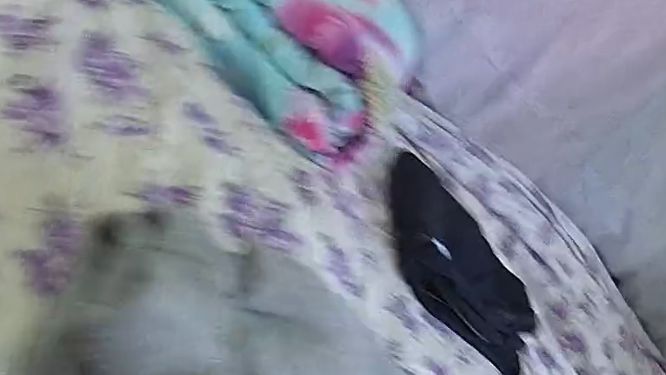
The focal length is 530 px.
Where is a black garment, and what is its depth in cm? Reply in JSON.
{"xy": [449, 265], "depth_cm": 55.8}
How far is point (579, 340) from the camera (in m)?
0.907
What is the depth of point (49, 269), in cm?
20.9
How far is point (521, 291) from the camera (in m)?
0.714
